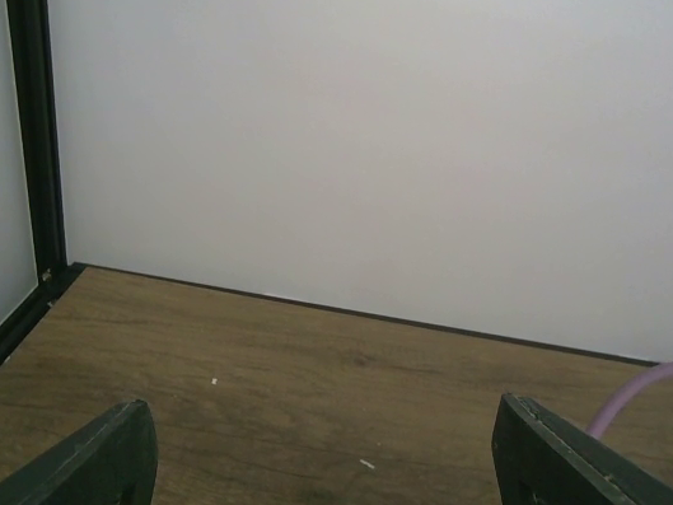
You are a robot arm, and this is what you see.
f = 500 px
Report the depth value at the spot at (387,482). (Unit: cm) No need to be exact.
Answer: 48cm
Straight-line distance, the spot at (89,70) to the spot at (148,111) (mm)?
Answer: 78mm
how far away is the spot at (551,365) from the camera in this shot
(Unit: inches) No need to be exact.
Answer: 27in
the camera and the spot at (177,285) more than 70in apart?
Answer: no
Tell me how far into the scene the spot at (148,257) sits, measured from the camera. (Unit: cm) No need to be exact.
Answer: 69cm
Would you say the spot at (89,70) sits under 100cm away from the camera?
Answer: yes
